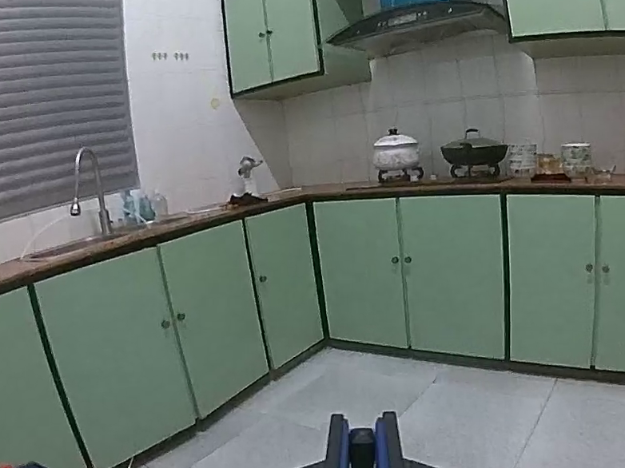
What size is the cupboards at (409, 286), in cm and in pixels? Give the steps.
Physical size ≈ 69.5 cm
Edge pixels: (407, 197), (411, 347)
Size in the image = √((411 − 407)² + (347 − 197)²) = 150 px
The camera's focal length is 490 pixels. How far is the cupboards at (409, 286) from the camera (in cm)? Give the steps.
Distance = focal length × physical size / size in the image = 490 × 69.5 / 150 = 227.0 cm
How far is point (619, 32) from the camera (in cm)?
145.5
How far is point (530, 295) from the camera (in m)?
1.90
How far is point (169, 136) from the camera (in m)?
2.23
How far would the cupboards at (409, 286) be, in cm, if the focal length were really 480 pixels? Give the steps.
Distance = focal length × physical size / size in the image = 480 × 69.5 / 150 = 222.4 cm
